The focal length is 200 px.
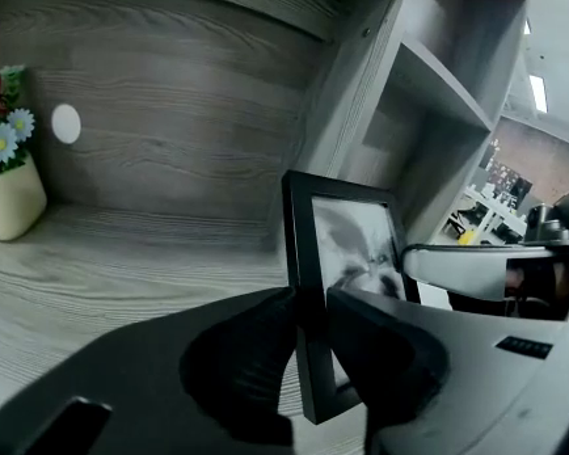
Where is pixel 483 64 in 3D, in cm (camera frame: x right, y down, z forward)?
(32.9, -25.9, 15.7)

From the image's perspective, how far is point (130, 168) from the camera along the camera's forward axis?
0.726 feet

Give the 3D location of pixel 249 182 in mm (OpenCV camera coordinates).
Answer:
(-51, -63, 279)

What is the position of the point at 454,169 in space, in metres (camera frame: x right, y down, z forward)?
(0.286, -0.087, 0.251)

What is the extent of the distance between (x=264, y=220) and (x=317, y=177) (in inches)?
8.10

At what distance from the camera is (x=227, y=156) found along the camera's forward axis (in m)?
0.25

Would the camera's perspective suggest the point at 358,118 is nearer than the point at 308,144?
Yes

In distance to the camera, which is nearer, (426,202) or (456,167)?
(456,167)

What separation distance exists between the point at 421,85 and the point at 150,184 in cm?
37.2

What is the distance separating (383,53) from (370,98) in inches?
1.45

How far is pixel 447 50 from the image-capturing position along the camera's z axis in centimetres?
19.3

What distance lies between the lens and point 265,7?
13.4 centimetres

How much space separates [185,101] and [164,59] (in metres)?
0.05

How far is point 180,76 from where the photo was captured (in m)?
0.17

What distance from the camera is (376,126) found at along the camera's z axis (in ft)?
0.90

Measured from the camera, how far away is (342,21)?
5.43 inches

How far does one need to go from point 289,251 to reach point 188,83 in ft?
0.71

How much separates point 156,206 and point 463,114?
0.46 metres

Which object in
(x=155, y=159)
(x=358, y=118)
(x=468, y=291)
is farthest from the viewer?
(x=155, y=159)

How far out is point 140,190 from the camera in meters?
0.24

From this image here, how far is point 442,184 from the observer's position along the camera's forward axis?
0.903 feet

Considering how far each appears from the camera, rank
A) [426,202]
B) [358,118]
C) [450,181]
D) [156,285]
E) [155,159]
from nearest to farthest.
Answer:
[358,118]
[156,285]
[155,159]
[450,181]
[426,202]

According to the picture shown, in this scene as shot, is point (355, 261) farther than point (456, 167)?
No
